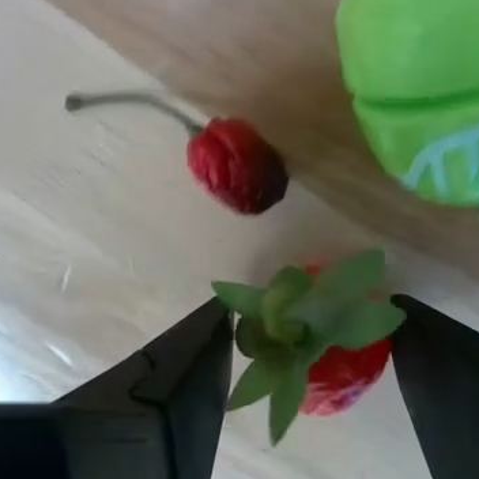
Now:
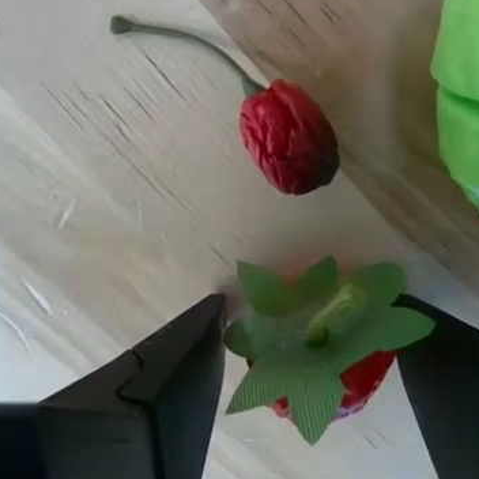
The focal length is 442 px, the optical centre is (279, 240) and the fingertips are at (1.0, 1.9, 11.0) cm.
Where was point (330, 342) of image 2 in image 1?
[308, 341]
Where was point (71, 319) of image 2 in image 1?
[92, 368]
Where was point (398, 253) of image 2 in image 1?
[366, 246]
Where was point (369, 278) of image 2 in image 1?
[337, 275]
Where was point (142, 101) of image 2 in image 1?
[107, 162]
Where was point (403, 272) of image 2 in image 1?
[375, 263]
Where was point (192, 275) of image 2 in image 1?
[185, 302]
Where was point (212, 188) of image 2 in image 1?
[185, 223]
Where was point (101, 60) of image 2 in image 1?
[64, 136]
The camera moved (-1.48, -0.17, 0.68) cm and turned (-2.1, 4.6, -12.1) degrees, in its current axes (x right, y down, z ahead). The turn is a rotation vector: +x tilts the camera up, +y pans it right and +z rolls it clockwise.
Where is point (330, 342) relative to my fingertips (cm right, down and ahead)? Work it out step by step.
In image 1: (308, 341)
Lens distortion: small
Corrected for the turn = (308, 341) rotated by (2.1, -4.6, 12.1) degrees = (253, 324)
Parallax in x = 253 - 330 = -77 px
Pixels from centre = 253 - 279 = -26 px
Depth = (focal length · move right - pixels from centre · move ahead) / parallax = (442 · (-1.48) - (-26) · 0.68) / (-77) = (-654.16 - (-17.68)) / (-77) = -636.48 / (-77) = 8.3 cm
Right of the camera = (x - centre x) · depth / focal length = (330 - 279) · 8.3 / 442 = 1.0 cm
Down from the camera = (y - centre y) · depth / focal length = (342 - 240) · 8.3 / 442 = 1.9 cm
Offset = (right, down, depth) - fingertips = (1.0, 1.9, 8.3) - (1.0, 1.9, 11.0) = (0.0, 0.0, -2.7) cm
Would closing now pinch that exact spot? maybe
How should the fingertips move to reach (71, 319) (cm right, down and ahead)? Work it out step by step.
In image 1: (92, 368)
Lens distortion: small
Corrected for the turn = (92, 368) rotated by (2.1, -4.6, 12.1) degrees = (29, 309)
Parallax in x = 29 - 71 = -42 px
Pixels from centre = 29 - 279 = -250 px
Depth = (focal length · move right - pixels from centre · move ahead) / parallax = (442 · (-1.48) - (-250) · 0.68) / (-42) = (-654.16 - (-170)) / (-42) = -484.16 / (-42) = 11.5 cm
Right of the camera = (x - centre x) · depth / focal length = (71 - 279) · 11.5 / 442 = -5.4 cm
Down from the camera = (y - centre y) · depth / focal length = (319 - 240) · 11.5 / 442 = 2.1 cm
Offset = (right, down, depth) - fingertips = (-5.4, 2.1, 11.5) - (1.0, 1.9, 11.0) = (-6.4, 0.2, 0.5) cm
Would closing now pinch that exact spot? no
